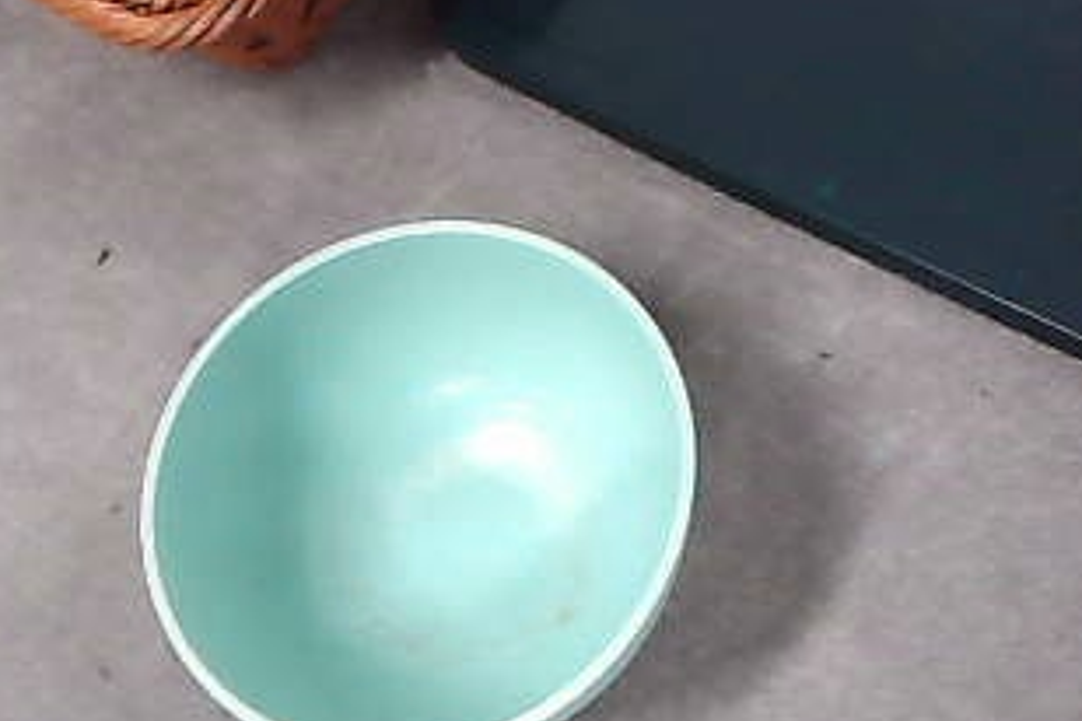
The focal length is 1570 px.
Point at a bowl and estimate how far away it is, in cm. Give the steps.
Pixel: (421, 467)
Endpoints: (145, 493), (691, 493)
Size in pixels = 691 - 145 = 546 px
Physical size: about 12.1 cm
Distance from the camera = focal length * physical size / size in pixels = 1570 * 12.1 / 546 = 34.8 cm
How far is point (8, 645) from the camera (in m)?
0.408
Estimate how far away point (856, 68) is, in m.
0.379
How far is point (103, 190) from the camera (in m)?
0.448
